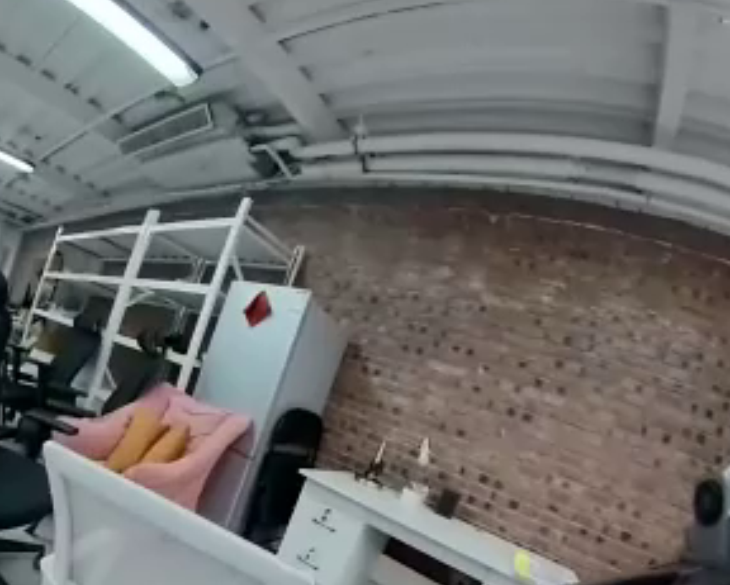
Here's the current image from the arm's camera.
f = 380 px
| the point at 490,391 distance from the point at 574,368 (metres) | 0.41 |
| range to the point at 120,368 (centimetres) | 234 |
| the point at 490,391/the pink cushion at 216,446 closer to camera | pink cushion at 216,446 |
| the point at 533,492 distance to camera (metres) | 1.62 |
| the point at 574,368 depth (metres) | 1.81 |
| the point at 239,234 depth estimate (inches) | 84 |
